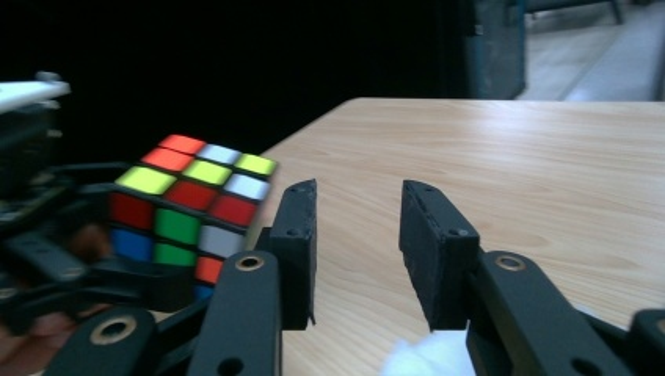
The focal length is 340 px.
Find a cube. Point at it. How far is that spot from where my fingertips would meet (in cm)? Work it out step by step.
Where the fingertips would meet: at (358, 207), depth ≈ 11.2 cm
Cube: at (187, 196), depth ≈ 14.3 cm
Ahead = object depth - fingertip depth = 14.3 - 11.2 = 3.1 cm
Right of the fingertips ≈ -6.9 cm
Down from the fingertips ≈ -0.3 cm
Total distance = sqrt(ahead^2 + right^2 + down^2) = sqrt(3.1^2 + (-6.9)^2 + (-0.3)^2) = 7.6 cm
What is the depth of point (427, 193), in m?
0.091
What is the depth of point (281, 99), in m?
1.198
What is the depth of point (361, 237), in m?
0.313
